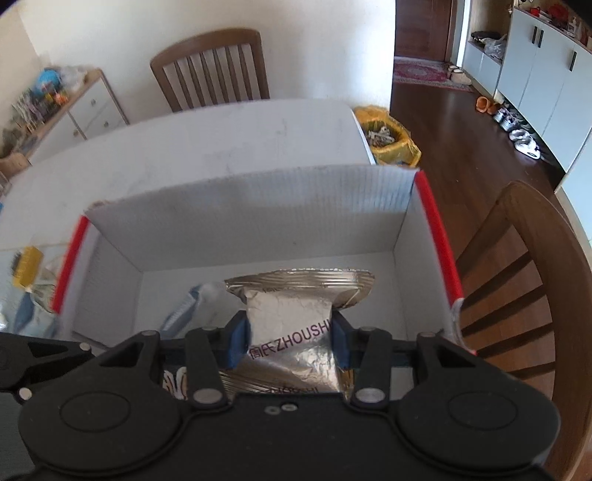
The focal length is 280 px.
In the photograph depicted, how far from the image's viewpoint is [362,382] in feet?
0.20

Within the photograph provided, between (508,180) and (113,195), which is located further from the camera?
(508,180)

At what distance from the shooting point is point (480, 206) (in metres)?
1.17

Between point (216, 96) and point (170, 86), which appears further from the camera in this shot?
point (216, 96)

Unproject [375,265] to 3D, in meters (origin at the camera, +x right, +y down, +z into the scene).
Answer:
(0.079, 0.012, 0.251)

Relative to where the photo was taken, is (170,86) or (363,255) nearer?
(363,255)

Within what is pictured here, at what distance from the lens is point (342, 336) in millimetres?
108

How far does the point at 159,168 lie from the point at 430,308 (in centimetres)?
40.6

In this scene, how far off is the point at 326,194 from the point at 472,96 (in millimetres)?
2536

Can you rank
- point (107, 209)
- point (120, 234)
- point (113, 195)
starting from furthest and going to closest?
point (113, 195), point (120, 234), point (107, 209)

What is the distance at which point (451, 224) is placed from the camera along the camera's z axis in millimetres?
1135

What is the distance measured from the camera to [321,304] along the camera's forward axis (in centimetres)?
13.6

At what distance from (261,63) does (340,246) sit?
0.95 metres

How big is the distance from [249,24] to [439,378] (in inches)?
46.80

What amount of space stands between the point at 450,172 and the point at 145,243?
5.035ft

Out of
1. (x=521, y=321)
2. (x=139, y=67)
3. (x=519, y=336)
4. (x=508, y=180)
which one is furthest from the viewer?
(x=508, y=180)

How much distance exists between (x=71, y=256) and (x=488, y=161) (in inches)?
75.06

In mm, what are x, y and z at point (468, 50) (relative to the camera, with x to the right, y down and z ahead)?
(1650, -1889, 1617)

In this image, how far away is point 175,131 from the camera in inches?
16.87

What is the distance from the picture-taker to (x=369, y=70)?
3.120ft

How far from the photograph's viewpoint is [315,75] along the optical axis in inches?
39.16

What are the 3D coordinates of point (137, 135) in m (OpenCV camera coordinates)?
(-0.309, -0.236, 0.452)

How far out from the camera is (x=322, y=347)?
0.12m
